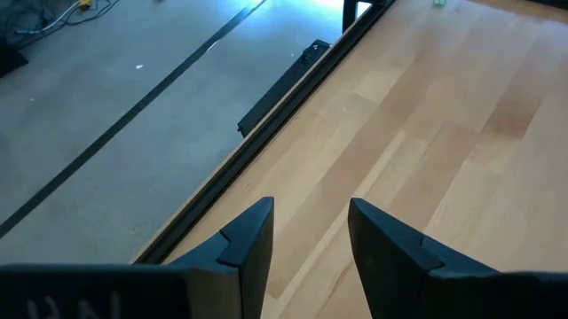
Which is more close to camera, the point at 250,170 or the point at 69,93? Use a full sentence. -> Looking at the point at 250,170 and the point at 69,93, what sits nearer the lens is the point at 250,170.
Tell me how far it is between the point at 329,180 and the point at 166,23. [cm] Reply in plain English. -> Straight-line distance, the point at 329,180 to the point at 166,23: 219.3 cm.
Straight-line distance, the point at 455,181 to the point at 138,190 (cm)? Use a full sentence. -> A straight line from the point at 455,181 to the point at 138,190 would be 143.2 cm long.
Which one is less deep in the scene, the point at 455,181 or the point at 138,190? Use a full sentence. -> Between the point at 455,181 and the point at 138,190, the one that comes first in depth is the point at 455,181.
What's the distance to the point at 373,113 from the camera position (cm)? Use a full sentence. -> Seen from the camera, the point at 373,113 lies at a depth of 43.8 cm.
